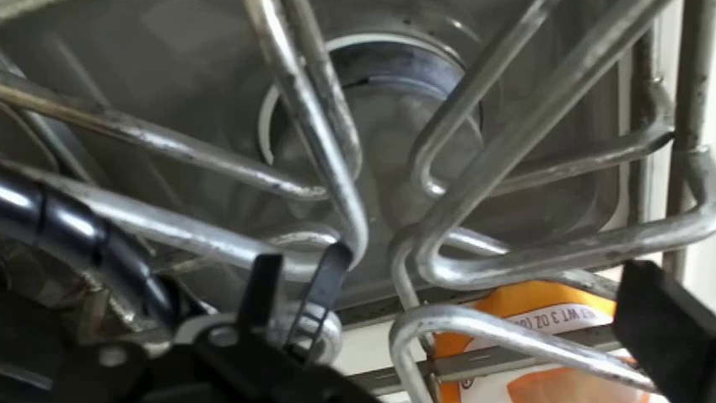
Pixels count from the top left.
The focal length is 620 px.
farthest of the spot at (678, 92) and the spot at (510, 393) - the spot at (510, 393)
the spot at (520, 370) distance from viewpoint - 28.3 cm
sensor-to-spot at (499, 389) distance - 28.2 cm
